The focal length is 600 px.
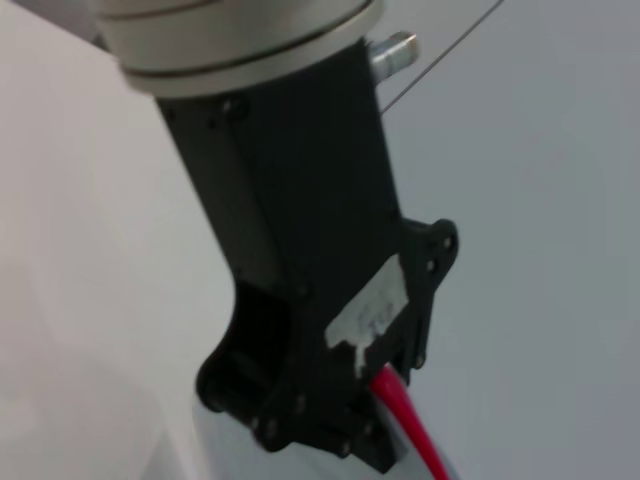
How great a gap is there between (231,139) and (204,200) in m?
0.016

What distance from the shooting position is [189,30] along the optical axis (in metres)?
0.068

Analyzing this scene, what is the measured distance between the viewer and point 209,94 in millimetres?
72

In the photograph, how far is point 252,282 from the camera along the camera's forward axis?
0.097m

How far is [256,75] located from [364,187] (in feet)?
0.099

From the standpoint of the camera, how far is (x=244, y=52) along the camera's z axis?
0.069 metres

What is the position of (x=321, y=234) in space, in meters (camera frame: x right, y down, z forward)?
(-0.001, -0.001, 0.091)

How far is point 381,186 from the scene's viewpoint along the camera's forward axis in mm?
98

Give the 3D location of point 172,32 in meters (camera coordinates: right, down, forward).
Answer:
(-0.017, -0.023, 0.068)

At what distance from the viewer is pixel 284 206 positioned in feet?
0.278

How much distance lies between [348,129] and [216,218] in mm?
24

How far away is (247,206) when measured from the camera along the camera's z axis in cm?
8.4

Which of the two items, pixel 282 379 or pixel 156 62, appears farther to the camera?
pixel 282 379

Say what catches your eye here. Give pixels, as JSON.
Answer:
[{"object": "zipper", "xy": [412, 425]}]

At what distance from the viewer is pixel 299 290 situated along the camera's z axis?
92 mm

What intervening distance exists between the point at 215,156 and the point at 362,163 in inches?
0.93
